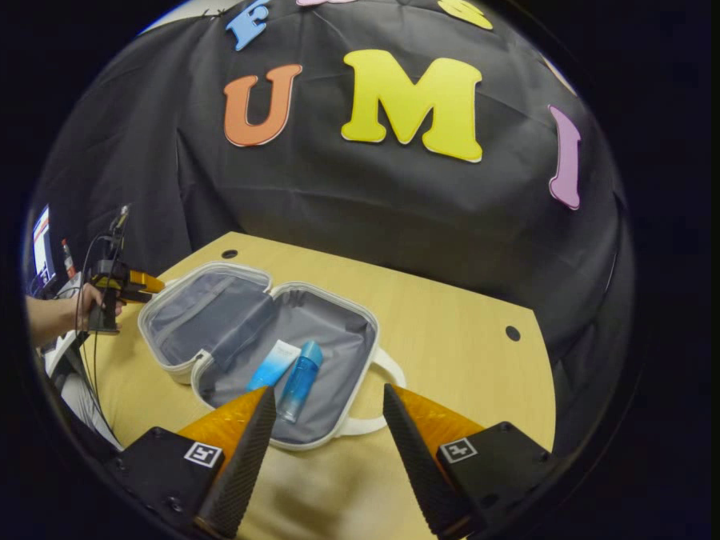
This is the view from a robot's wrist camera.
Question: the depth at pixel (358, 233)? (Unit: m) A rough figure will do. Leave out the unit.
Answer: 0.72

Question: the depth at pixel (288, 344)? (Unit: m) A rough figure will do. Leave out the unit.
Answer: 0.41

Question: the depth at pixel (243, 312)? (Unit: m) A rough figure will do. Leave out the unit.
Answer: 0.38

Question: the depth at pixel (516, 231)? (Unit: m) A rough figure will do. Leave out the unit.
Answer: 0.56

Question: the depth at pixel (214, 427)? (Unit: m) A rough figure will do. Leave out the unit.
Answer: 0.08

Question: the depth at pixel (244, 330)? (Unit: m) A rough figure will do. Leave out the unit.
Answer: 0.36

